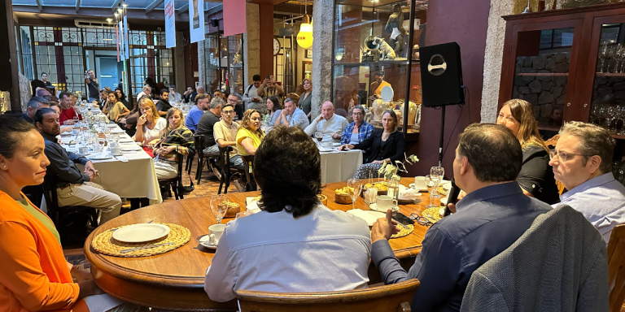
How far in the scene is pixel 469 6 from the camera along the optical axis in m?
4.86

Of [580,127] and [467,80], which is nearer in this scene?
[580,127]

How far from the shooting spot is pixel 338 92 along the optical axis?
23.9ft

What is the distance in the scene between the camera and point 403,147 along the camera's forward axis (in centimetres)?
507

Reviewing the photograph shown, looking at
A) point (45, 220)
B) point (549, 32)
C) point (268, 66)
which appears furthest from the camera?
point (268, 66)

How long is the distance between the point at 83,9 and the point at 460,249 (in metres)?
16.2

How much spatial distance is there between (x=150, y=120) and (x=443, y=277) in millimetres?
5106

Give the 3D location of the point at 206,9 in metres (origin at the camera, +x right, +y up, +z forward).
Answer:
(-3.35, 4.64, 13.72)

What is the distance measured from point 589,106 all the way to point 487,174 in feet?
8.96

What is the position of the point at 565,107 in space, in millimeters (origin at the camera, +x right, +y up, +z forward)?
(2168, 415, 3727)

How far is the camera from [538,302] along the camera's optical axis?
108 cm

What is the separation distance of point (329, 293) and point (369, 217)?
1121 mm

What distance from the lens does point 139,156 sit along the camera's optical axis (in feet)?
14.2

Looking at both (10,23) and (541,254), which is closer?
(541,254)

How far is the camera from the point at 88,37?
55.3 feet

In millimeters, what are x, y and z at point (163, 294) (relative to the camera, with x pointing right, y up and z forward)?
(-547, -508, 1591)

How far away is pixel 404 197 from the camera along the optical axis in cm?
264

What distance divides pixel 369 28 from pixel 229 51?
6.42 m

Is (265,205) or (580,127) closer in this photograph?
(265,205)

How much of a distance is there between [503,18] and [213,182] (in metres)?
4.47

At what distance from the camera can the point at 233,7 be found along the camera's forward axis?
534 centimetres

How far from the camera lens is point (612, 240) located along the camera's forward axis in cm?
158

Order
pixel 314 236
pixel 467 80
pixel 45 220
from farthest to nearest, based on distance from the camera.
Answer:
pixel 467 80
pixel 45 220
pixel 314 236
